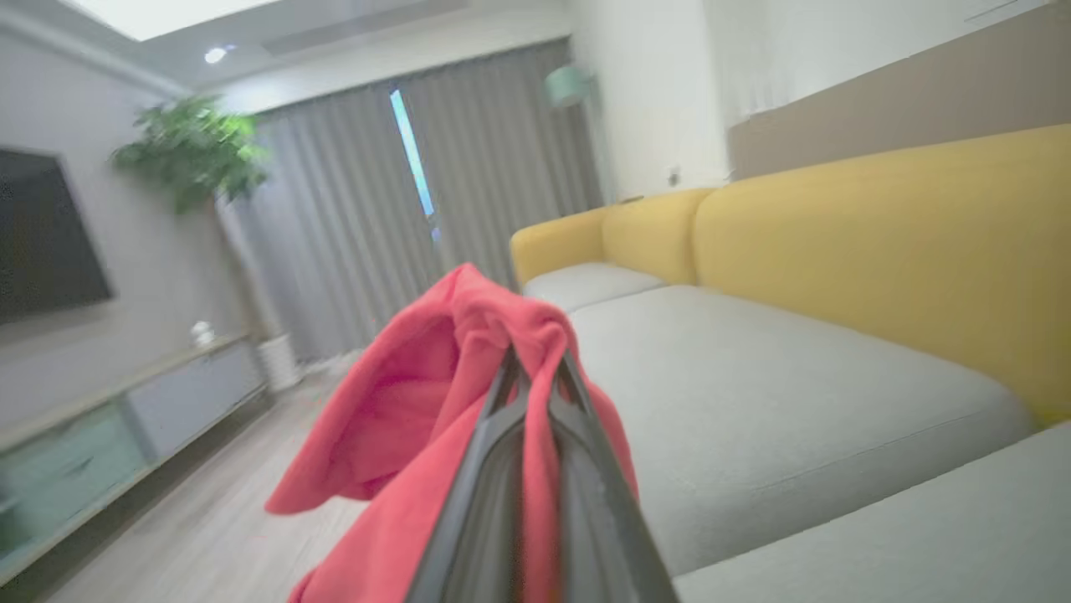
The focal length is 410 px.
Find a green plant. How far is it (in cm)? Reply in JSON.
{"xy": [195, 153], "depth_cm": 233.5}
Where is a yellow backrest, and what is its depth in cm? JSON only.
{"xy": [901, 244], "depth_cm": 74.2}
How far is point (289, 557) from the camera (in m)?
1.114
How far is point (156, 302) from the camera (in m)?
2.235
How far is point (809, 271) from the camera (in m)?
0.995
